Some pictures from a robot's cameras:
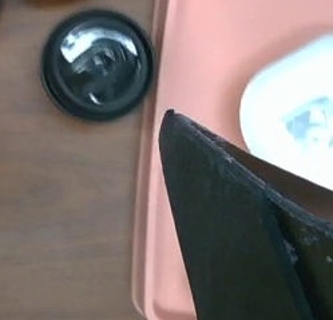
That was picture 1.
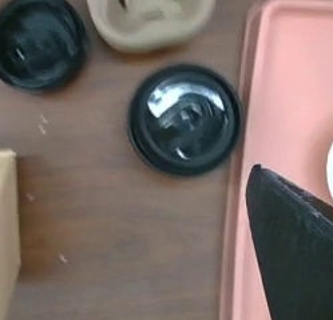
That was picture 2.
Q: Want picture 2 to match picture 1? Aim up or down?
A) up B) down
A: B)
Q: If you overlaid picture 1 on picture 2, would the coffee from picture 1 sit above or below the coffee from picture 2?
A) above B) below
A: A)
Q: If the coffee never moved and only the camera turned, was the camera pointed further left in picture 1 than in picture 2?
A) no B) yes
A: A)
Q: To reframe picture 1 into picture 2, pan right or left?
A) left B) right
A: A)
